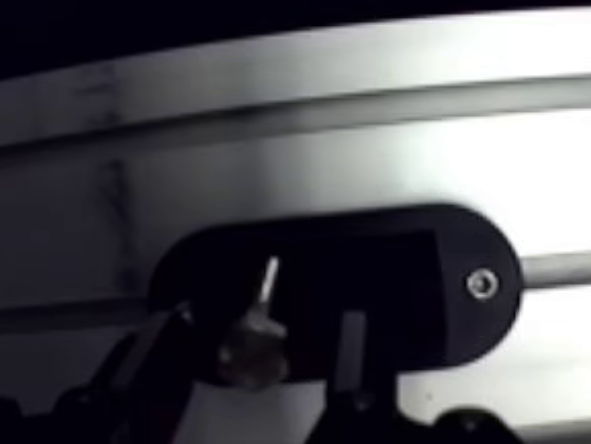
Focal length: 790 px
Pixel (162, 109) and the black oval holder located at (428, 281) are 9.0 centimetres apart.
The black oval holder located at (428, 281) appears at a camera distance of 20.4 centimetres.
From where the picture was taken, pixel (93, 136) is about 23.2 centimetres away.
